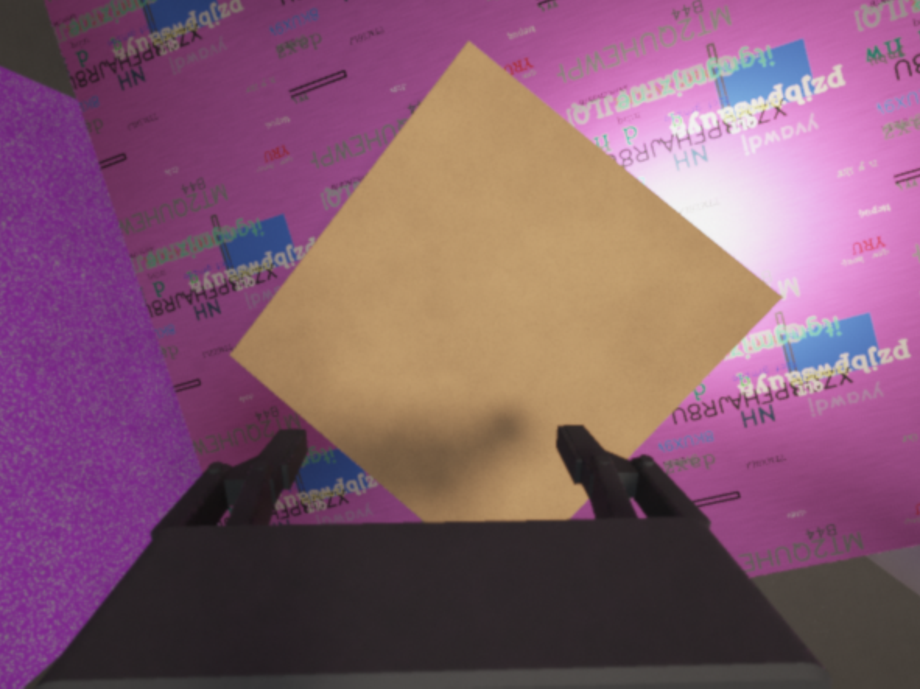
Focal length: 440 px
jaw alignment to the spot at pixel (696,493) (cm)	right 16.9; down 8.9
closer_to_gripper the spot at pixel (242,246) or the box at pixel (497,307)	box
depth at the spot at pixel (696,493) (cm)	27.8
